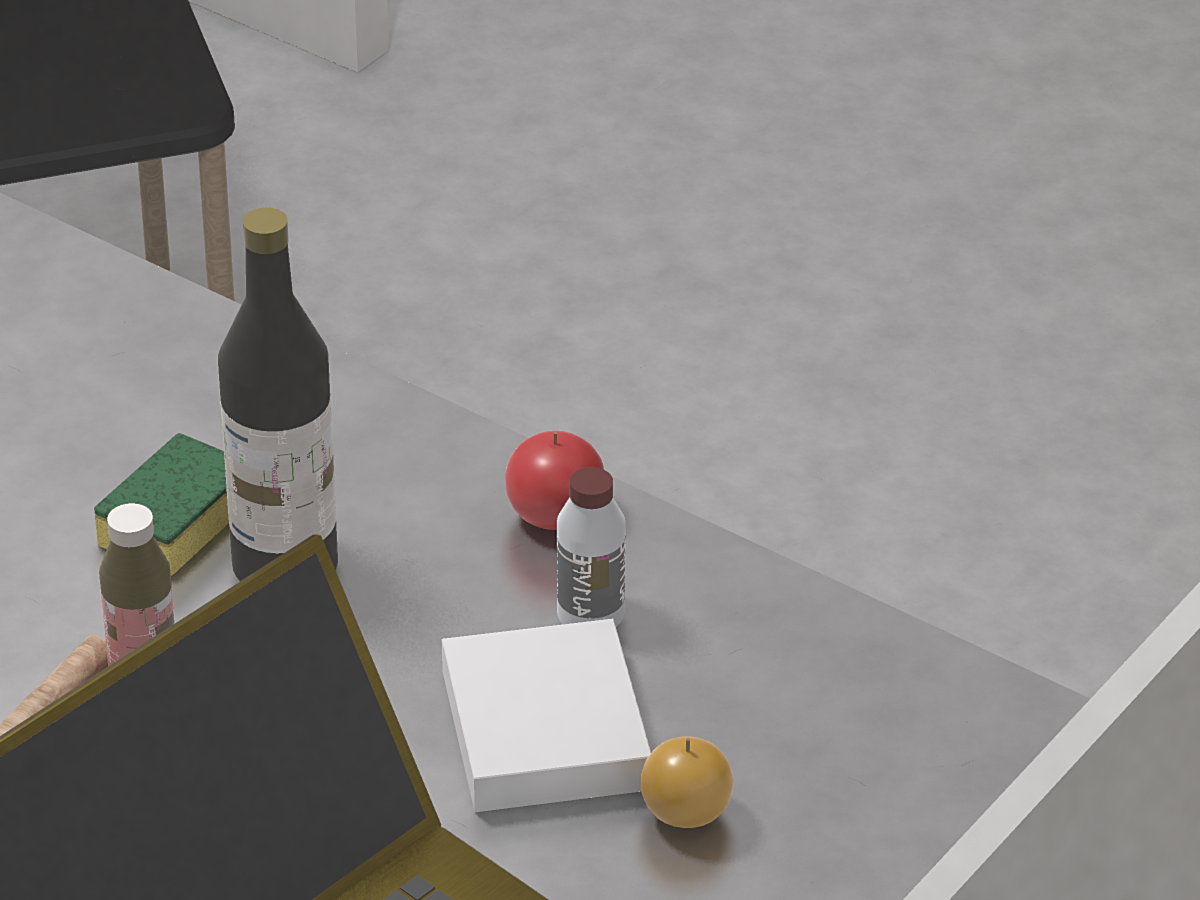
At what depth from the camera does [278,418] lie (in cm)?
275.4

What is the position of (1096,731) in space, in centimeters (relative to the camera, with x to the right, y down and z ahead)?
(27.8, 15.8, 225.4)

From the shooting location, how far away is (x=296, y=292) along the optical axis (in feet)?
15.277

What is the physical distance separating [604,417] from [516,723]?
1.786 meters

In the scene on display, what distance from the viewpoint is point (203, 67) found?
4.193m

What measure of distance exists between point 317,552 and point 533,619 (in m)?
0.282

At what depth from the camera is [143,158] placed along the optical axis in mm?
4103

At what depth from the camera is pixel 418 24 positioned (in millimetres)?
5097

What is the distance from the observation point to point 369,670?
8.605 ft

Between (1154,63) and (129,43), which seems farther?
(1154,63)

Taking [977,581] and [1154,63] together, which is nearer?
[977,581]

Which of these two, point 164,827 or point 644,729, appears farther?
point 644,729

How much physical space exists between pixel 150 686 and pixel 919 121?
8.440 ft

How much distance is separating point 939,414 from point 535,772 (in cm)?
188.0

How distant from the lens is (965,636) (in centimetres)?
419.8

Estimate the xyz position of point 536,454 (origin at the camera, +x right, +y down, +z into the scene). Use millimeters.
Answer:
(-45, 3, 2878)

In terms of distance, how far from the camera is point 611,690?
2733 millimetres
